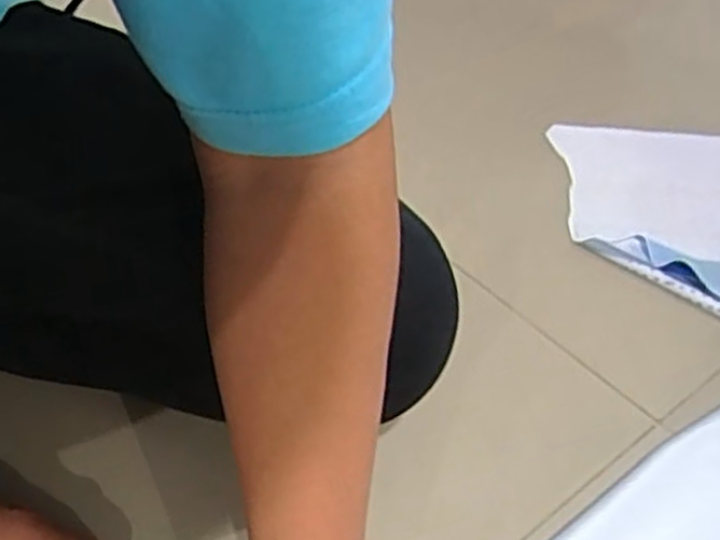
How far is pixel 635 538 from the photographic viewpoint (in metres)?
0.495

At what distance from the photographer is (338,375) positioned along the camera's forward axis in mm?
332

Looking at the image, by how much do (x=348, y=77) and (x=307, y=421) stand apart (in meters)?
0.142

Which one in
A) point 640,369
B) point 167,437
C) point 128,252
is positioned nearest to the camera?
point 128,252

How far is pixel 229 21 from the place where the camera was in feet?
0.897

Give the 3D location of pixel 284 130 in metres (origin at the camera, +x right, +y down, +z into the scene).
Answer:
(-0.032, -0.052, 0.305)

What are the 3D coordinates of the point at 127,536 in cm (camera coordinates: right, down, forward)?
(-14.5, 16.5, 43.9)

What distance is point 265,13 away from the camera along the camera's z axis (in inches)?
10.75

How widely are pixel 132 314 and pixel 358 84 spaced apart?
21.0 centimetres

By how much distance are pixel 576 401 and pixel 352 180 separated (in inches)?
12.37

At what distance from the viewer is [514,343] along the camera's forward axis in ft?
1.952

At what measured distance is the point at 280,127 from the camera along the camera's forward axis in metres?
0.304

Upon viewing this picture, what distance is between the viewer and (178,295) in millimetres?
430

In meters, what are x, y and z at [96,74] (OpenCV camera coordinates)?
(-0.153, -0.110, 0.433)

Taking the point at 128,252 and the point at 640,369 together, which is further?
the point at 640,369

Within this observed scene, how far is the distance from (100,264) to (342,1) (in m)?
0.229

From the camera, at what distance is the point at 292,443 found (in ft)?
1.090

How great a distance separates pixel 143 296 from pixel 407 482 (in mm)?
210

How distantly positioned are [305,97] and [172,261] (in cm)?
17.1

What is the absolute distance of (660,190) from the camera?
0.721 metres

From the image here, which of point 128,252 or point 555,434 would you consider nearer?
point 128,252

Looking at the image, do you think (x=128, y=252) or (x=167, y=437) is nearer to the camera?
(x=128, y=252)

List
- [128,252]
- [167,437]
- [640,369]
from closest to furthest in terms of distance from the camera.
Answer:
1. [128,252]
2. [167,437]
3. [640,369]
